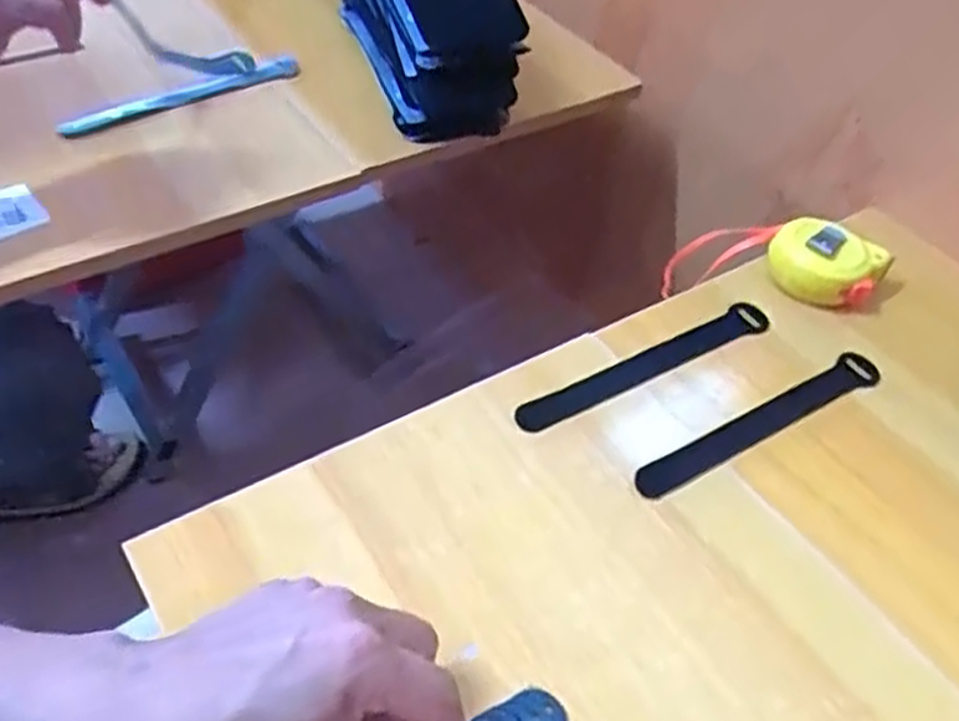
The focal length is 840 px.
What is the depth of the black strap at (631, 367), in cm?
52.8
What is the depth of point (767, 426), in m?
0.50
